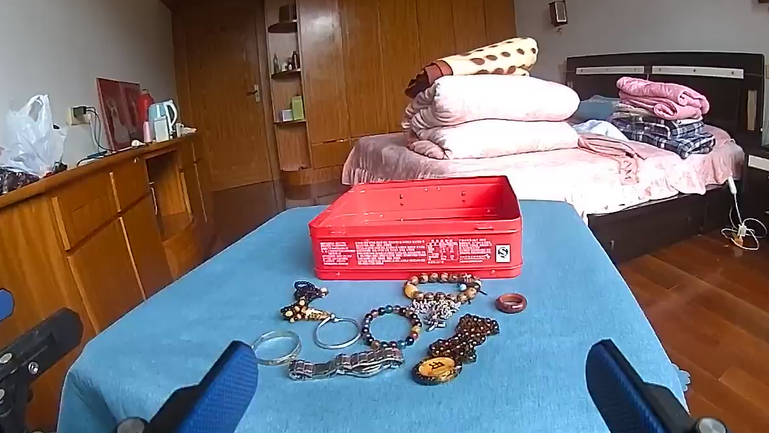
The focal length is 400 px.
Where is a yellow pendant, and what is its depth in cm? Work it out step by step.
Pixel: (435, 368)
Endpoints: (415, 370), (459, 370)
Size in pixels = 459 - 415 = 44 px
Real size ≈ 3.3 cm
Distance = focal length · real size / size in pixels = 400 · 3.3 / 44 = 30.0 cm
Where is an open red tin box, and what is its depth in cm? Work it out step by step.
Pixel: (415, 228)
Endpoints: (309, 229), (522, 226)
Size in pixels = √((522 - 309)² + (229 - 226)²) = 213 px
Real size ≈ 23.9 cm
Distance = focal length · real size / size in pixels = 400 · 23.9 / 213 = 44.9 cm
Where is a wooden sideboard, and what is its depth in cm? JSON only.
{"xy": [96, 211], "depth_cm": 85.2}
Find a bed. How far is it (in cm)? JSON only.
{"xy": [551, 160], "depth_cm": 143.6}
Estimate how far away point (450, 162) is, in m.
1.389
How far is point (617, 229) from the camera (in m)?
1.470
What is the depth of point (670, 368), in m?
0.270
